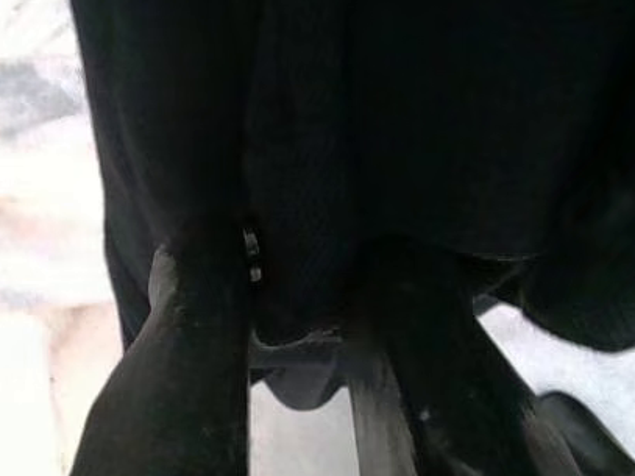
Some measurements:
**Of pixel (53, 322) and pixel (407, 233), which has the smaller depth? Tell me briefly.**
Pixel (407, 233), by the look of it.

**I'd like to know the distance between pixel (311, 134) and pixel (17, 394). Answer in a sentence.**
They're about 70.8 cm apart.

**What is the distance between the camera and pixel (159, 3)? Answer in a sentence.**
The depth is 7.6 cm.

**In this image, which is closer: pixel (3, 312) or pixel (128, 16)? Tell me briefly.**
Pixel (128, 16).

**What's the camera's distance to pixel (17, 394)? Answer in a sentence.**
The camera is 67.1 cm from pixel (17, 394).

